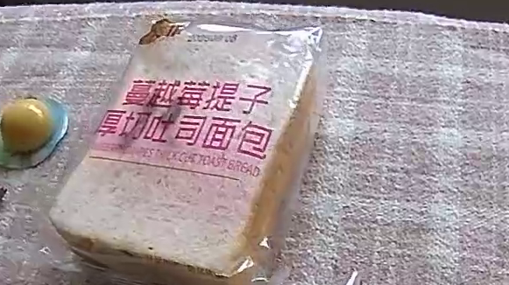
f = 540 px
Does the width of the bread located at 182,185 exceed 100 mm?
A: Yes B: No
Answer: B: No
